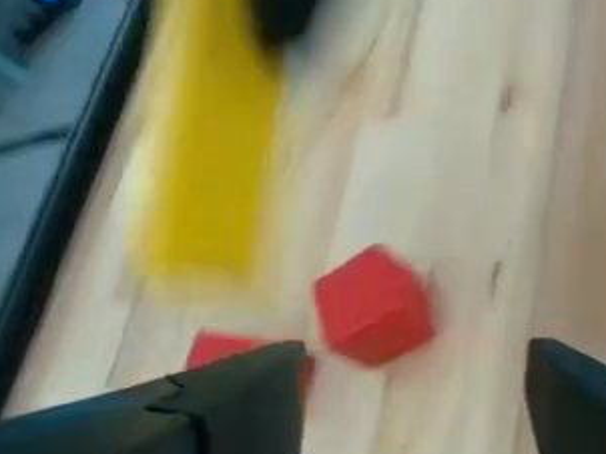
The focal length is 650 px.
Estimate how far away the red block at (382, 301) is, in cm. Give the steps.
True span ≈ 4.0 cm
Edge pixels: (324, 331), (422, 282)
Span in the image = √((422 - 324)² + (331 - 282)²) = 110 px
Distance from the camera = focal length · true span / span in the image = 650 · 4.0 / 110 = 23.6 cm
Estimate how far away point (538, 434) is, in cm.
9.9
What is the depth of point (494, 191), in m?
0.247
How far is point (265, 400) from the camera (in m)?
0.082
